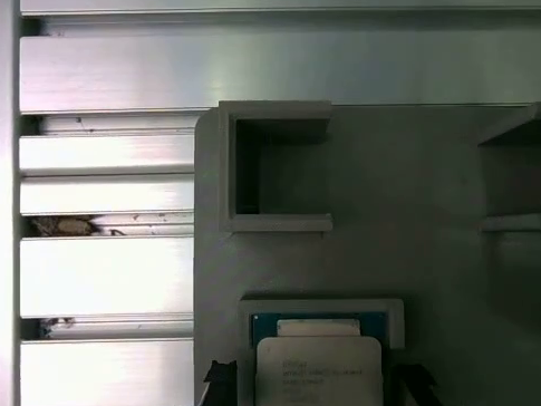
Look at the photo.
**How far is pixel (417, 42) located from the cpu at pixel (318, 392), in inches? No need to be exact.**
5 inches

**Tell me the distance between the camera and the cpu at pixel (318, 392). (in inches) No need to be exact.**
6 inches

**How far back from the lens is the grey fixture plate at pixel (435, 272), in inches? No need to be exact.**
6 inches

